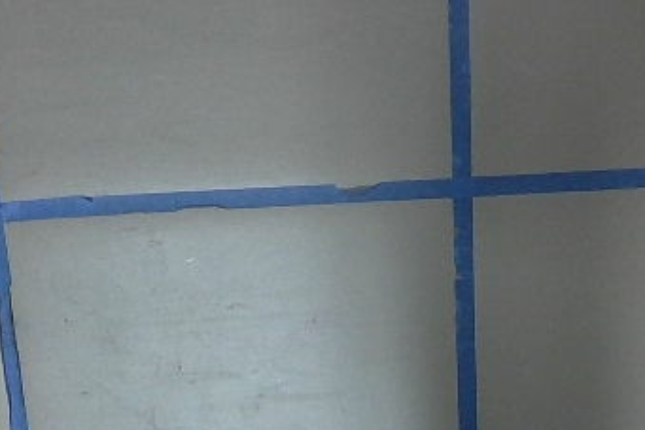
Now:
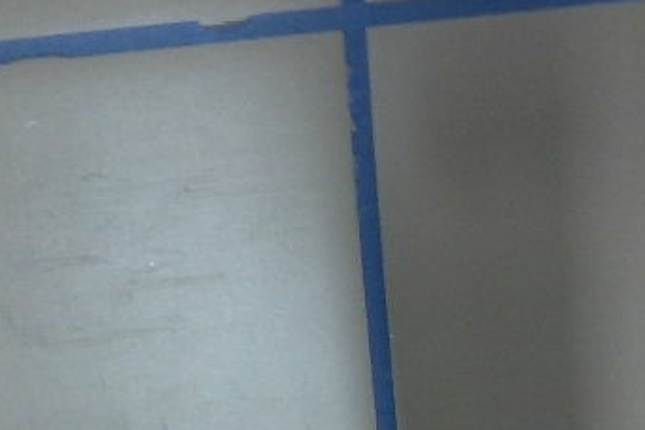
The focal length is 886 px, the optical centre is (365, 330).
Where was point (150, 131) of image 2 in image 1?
[288, 272]
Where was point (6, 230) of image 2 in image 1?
[159, 347]
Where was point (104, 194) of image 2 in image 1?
[245, 321]
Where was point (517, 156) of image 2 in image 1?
[593, 306]
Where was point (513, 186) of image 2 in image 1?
[588, 331]
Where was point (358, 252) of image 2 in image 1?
[454, 380]
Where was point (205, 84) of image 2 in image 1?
[337, 236]
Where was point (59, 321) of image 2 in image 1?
[194, 426]
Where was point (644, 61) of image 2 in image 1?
out of view
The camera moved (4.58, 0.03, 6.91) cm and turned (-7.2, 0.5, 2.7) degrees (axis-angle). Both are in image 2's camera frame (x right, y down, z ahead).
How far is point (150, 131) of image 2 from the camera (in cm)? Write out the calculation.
Match in image 1: (288, 272)
Lens distortion: small
Without the rotation = (288, 272) rotated by (7.2, -0.5, -2.7) degrees = (274, 163)
Parallax in x = 274 - 150 = 124 px
Pixels from centre = 274 - 365 = -91 px
Depth = (focal length · move right - pixels from centre · move ahead) / parallax = (886 · 4.58 - (-91) · 6.91) / 124 = (4057.88 - (-628.81)) / 124 = 4686.69 / 124 = 37.8 cm
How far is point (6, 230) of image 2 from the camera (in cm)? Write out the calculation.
Match in image 1: (159, 347)
Lens distortion: small
Without the rotation = (159, 347) rotated by (7.2, -0.5, -2.7) degrees = (148, 245)
Parallax in x = 148 - 6 = 142 px
Pixels from centre = 148 - 365 = -217 px
Depth = (focal length · move right - pixels from centre · move ahead) / parallax = (886 · 4.58 - (-217) · 6.91) / 142 = (4057.88 - (-1499.47)) / 142 = 5557.35 / 142 = 39.1 cm
